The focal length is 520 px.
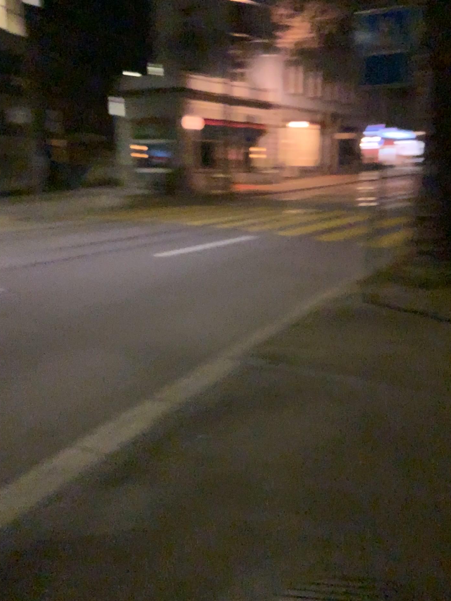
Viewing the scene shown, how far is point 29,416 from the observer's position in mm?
3589

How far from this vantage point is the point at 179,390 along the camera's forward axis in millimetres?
3863

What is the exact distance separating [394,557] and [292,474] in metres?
0.67

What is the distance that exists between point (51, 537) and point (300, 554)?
1.09 meters

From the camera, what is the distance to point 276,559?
6.93 feet

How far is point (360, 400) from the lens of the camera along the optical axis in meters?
3.50

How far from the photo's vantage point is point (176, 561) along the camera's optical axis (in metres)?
2.12

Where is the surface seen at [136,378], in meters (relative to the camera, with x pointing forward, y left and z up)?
(4.21, 0.72, -0.63)

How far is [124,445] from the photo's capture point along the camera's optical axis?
303 cm

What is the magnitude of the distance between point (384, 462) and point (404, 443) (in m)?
0.26

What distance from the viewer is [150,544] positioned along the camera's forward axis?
2.23m

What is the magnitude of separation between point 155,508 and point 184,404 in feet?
3.76

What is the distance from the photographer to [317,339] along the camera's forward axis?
4.66 metres

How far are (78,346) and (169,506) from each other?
8.82 feet

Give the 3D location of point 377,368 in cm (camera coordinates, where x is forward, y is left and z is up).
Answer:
(401, -117, -53)

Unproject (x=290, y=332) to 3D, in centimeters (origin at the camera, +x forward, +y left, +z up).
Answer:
(488, -61, -30)

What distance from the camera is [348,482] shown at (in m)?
2.59

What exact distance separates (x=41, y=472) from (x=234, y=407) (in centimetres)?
127
